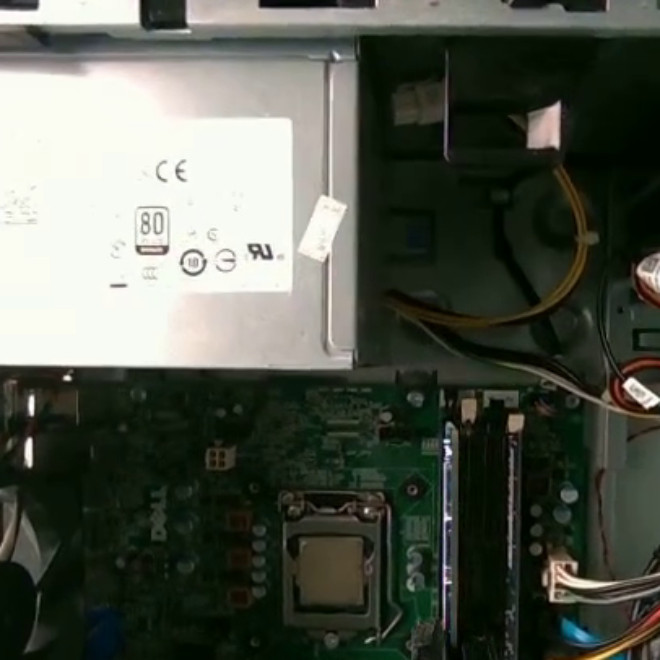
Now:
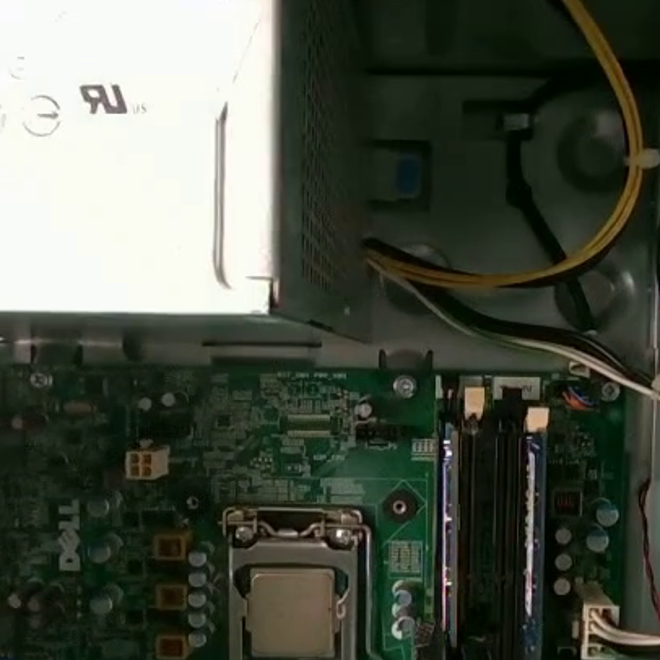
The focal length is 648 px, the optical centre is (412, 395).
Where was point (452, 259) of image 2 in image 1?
[452, 301]
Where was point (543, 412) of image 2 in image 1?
[520, 417]
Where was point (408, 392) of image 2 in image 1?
[419, 403]
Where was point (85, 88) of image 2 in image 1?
[250, 245]
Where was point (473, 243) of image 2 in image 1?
[468, 287]
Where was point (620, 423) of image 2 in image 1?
[580, 425]
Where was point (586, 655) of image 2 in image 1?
[553, 598]
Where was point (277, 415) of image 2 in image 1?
[319, 420]
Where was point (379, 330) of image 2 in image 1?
[395, 355]
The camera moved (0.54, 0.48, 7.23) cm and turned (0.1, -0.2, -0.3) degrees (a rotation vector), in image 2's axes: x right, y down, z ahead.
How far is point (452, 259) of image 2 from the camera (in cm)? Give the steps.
In image 1: (452, 301)
Lens distortion: small
With the camera's turn undone = (452, 301) rotated by (-0.1, 0.2, 0.3) degrees = (455, 302)
Shift in y = 302 - 259 = 43 px
Pixels from centre = 302 - 395 = -93 px
Depth = (focal length * move down - pixels from centre * move ahead) / shift = (648 * 0.48 - (-93) * 7.23) / 43 = (311.04 - (-672.39)) / 43 = 983.43 / 43 = 22.9 cm
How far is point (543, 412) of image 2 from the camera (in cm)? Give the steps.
In image 1: (520, 417)
Lens distortion: small
With the camera's turn undone = (520, 417) rotated by (-0.1, 0.2, 0.3) degrees = (522, 419)
Shift in x = 522 - 543 = -21 px
Pixels from centre = 522 - 412 = 110 px
Depth = (focal length * move right - pixels from centre * move ahead) / shift = (648 * 0.54 - 110 * 7.23) / (-21) = (349.92 - 795.3) / (-21) = -445.38 / (-21) = 21.2 cm
